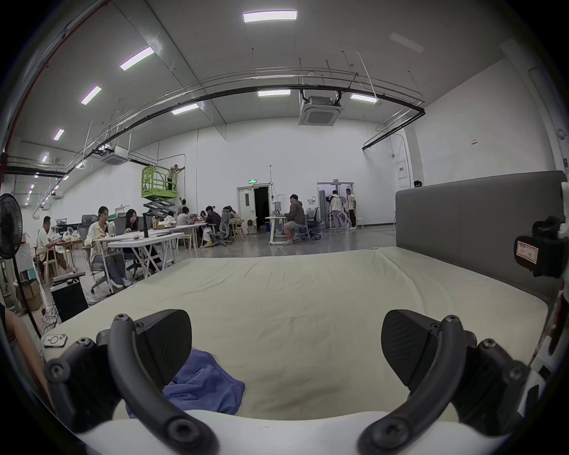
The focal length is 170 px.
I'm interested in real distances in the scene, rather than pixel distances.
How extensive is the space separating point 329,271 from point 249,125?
7893 mm

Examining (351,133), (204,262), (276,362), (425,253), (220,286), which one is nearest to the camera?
(276,362)

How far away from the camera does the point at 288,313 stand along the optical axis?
0.56 meters

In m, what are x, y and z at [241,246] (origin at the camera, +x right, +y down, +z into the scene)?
(-1.196, 0.518, 4.500)

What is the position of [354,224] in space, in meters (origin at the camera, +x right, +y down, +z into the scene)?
(2.955, -0.128, 6.772)

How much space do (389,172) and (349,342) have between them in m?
8.78

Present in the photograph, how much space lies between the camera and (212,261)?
131.9 centimetres

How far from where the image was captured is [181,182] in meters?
6.87

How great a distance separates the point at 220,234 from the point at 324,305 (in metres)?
4.55

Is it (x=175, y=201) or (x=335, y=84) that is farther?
(x=175, y=201)

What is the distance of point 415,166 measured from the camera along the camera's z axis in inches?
224.67

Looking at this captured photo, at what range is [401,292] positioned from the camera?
57.8 cm

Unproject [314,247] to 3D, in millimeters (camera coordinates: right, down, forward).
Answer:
(726, 472, 4020)

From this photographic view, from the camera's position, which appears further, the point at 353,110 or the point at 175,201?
the point at 175,201

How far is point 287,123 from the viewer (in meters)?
6.78

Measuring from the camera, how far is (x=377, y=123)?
6686 mm

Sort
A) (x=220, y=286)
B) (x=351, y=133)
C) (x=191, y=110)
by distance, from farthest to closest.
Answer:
(x=351, y=133) > (x=191, y=110) > (x=220, y=286)

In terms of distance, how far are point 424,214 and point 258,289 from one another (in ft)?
4.01

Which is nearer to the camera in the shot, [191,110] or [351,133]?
[191,110]

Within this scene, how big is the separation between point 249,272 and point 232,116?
25.117 feet

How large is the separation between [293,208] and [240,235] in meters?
2.52

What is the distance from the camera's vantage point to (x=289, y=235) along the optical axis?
4.54 metres

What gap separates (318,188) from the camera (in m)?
7.12
